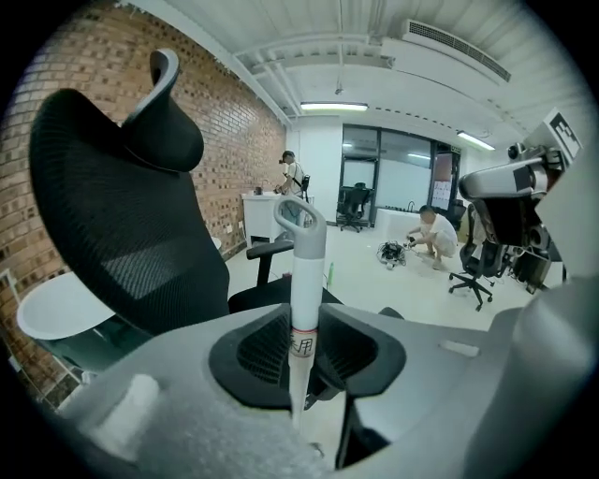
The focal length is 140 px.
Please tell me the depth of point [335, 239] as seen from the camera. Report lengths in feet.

Point [335, 239] sits about 8.7ft away.

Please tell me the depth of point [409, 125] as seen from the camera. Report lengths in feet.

Point [409, 125] sits about 7.8ft away.

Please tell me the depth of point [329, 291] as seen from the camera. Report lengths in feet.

Point [329, 291] sits about 4.2ft away.

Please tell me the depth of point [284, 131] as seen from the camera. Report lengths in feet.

Point [284, 131] sits about 9.5ft away.

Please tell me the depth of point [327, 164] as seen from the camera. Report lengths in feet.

Point [327, 164] sits about 10.3ft away.

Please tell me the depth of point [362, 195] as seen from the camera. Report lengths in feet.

Point [362, 195] sits about 9.4ft away.

